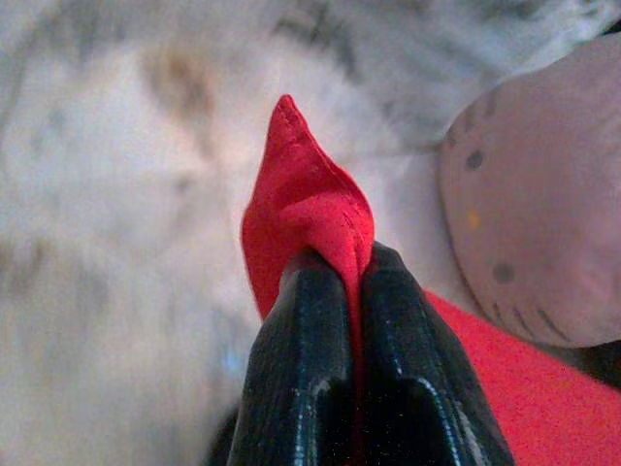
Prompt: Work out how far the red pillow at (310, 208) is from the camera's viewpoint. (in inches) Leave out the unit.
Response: 3.4

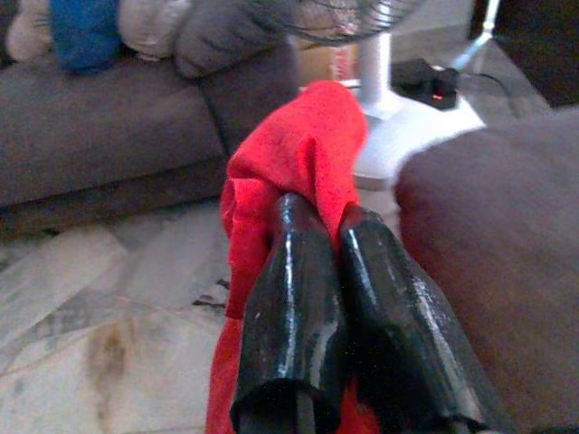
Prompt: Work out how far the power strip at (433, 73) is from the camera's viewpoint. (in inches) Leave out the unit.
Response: 28.9

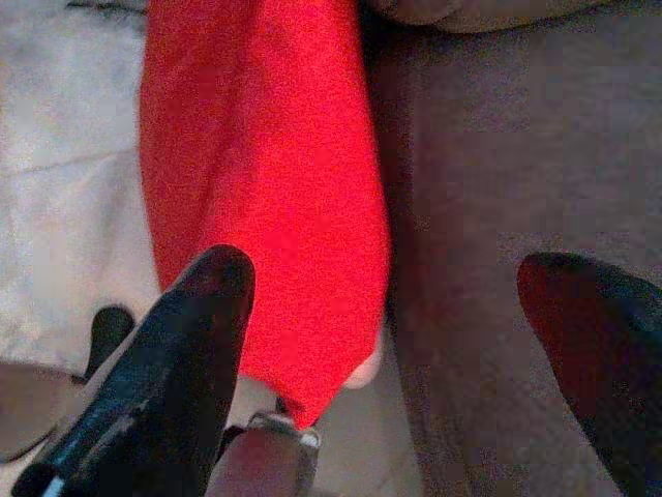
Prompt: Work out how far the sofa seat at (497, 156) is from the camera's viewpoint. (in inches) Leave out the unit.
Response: 9.7

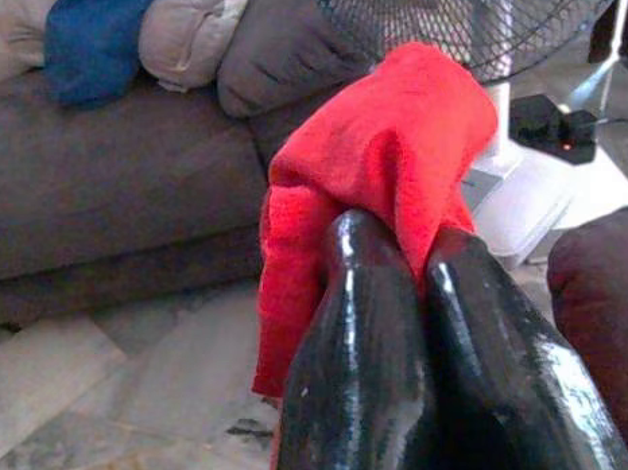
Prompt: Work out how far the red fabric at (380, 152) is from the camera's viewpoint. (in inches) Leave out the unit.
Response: 3.4

